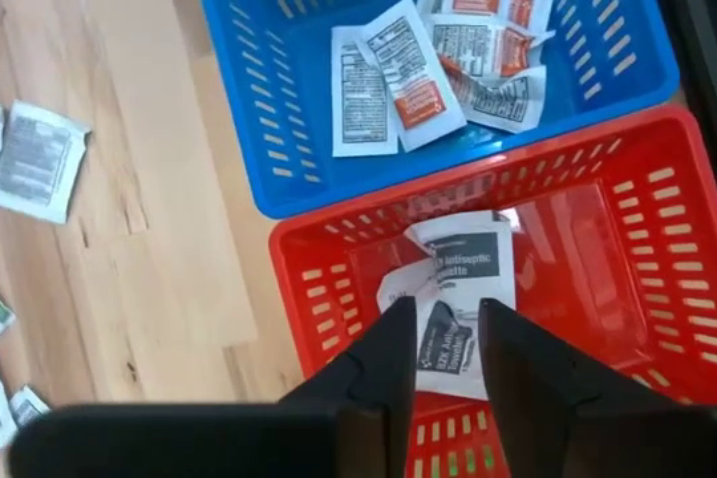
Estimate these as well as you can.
**Question:** Counting pixel columns from the left edge, does the bandage packet at x=36, y=171 come before the middle column?
a: yes
b: no
**Answer:** a

**Question:** Would the horizontal pixel coordinate of the centre be larger than that of the bandage packet at x=36, y=171?
a: no
b: yes
**Answer:** b

**Question:** Where would the blue bin at x=608, y=57 land, bottom or top, once the image is given a quarter-turn counterclockwise?
a: bottom
b: top
**Answer:** b

